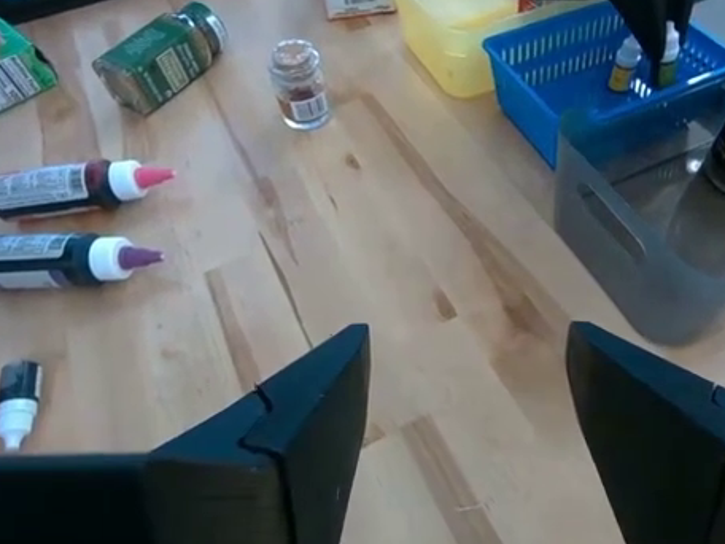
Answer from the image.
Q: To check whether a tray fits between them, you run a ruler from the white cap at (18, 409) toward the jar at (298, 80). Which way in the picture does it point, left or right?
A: right
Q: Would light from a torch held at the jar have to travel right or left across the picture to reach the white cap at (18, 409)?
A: left
